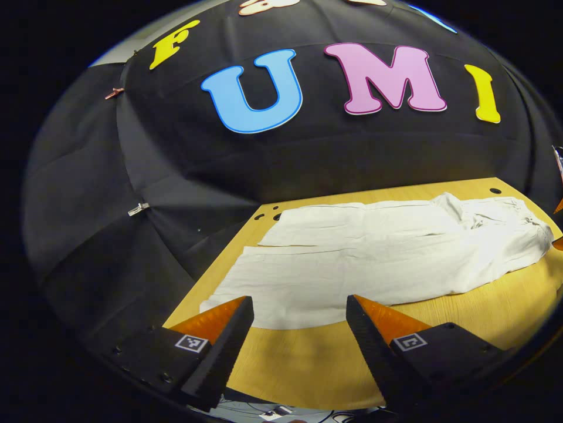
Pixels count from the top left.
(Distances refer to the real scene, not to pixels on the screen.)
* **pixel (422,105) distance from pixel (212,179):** 0.85 meters.
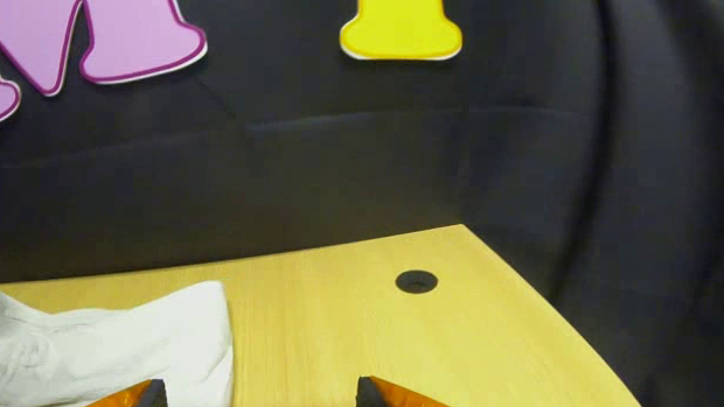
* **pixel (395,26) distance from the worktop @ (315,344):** 0.43 meters.
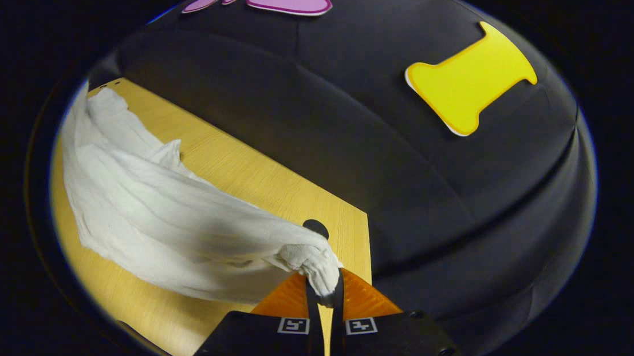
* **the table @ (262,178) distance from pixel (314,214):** 0.17 meters.
